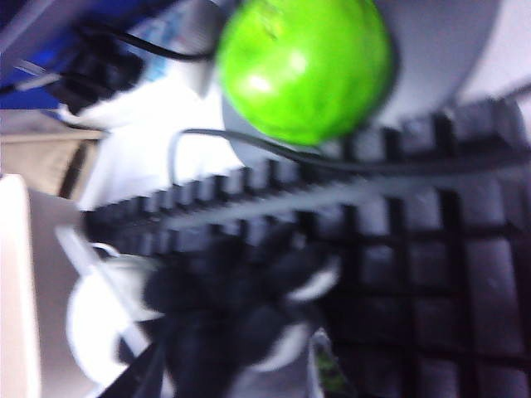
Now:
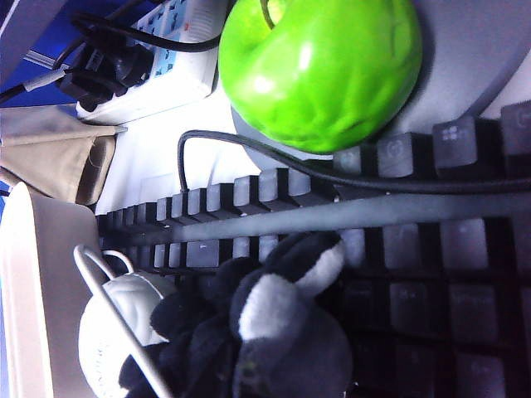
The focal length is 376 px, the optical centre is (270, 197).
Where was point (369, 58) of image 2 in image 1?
[351, 65]
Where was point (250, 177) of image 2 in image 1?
[244, 169]
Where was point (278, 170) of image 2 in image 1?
[270, 161]
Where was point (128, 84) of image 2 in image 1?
[118, 89]
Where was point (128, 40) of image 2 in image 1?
[123, 48]
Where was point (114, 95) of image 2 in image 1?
[103, 100]
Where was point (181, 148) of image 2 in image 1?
[173, 145]
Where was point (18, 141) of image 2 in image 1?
[6, 139]
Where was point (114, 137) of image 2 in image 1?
[97, 141]
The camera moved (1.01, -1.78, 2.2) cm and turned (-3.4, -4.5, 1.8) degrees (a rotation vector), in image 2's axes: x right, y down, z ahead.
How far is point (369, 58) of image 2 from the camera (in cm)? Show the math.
In image 1: (351, 65)
Lens distortion: small
With the camera's turn undone = (351, 65) rotated by (3.4, 4.5, -1.8) degrees = (380, 33)
Parallax in y = 33 - 58 = -25 px
Pixels from centre = 33 - 197 = -164 px
Depth = (focal length * move down - pixels from centre * move ahead) / parallax = (376 * (-1.78) - (-164) * 2.2) / (-25) = (-669.28 - (-360.8)) / (-25) = -308.48 / (-25) = 12.3 cm
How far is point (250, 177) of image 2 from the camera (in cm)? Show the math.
In image 1: (244, 169)
Lens distortion: small
With the camera's turn undone = (244, 169) rotated by (3.4, 4.5, -1.8) degrees = (272, 147)
Parallax in y = 147 - 177 = -30 px
Pixels from centre = 147 - 197 = -50 px
Depth = (focal length * move down - pixels from centre * move ahead) / parallax = (376 * (-1.78) - (-50) * 2.2) / (-30) = (-669.28 - (-110)) / (-30) = -559.28 / (-30) = 18.6 cm
